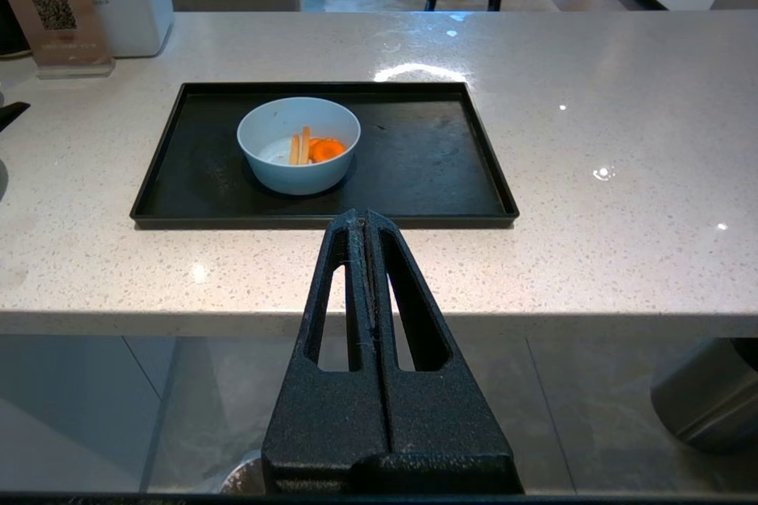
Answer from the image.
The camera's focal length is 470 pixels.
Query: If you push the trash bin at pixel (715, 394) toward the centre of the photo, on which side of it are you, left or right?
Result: Right.
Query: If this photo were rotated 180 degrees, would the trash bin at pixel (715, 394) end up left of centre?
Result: Yes.
